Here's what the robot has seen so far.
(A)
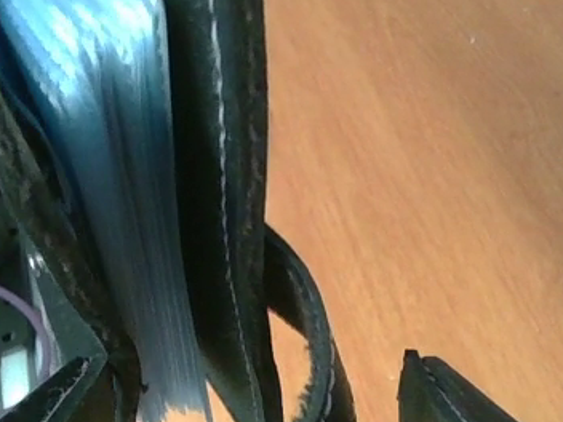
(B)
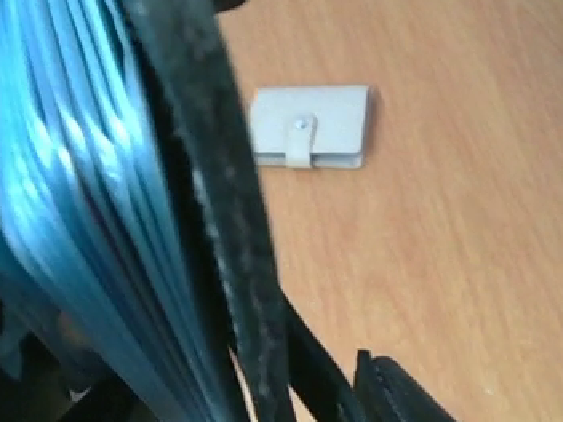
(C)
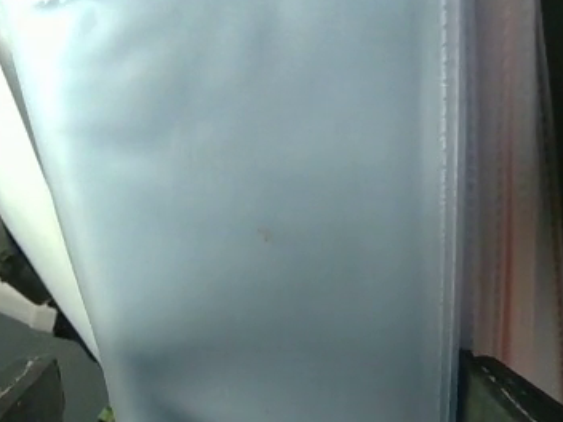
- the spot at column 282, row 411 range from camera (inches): 3.7
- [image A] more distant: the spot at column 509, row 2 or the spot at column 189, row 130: spot at column 509, row 2
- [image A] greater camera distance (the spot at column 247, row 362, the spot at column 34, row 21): spot at column 247, row 362
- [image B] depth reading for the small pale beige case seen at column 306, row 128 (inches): 21.2
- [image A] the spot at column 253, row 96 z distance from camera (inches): 2.3
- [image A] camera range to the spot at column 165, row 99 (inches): 2.5
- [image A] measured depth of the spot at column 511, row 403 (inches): 16.8
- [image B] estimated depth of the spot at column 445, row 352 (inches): 17.6
